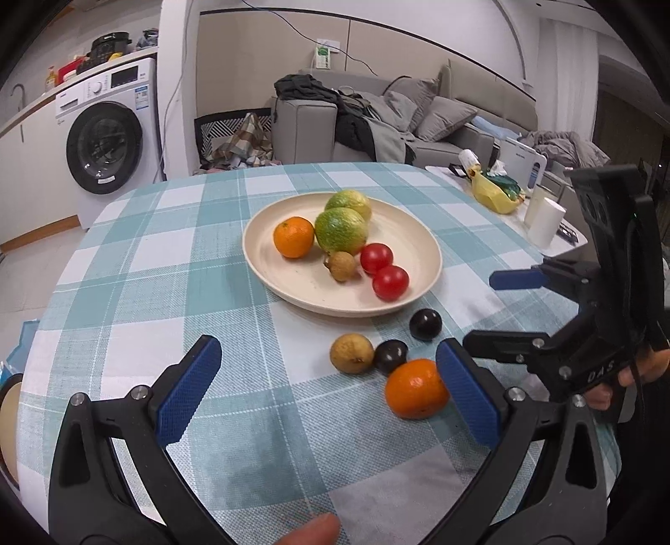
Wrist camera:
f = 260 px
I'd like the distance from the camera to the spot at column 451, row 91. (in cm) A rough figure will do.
about 172 centimeters
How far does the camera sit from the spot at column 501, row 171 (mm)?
about 801 millimeters
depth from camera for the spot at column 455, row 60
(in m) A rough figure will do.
about 1.58 meters
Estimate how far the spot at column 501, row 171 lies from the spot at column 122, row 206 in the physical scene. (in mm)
about 1195 millimeters
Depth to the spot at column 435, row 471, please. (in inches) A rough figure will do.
about 5 inches
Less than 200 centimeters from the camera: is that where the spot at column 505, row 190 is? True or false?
true
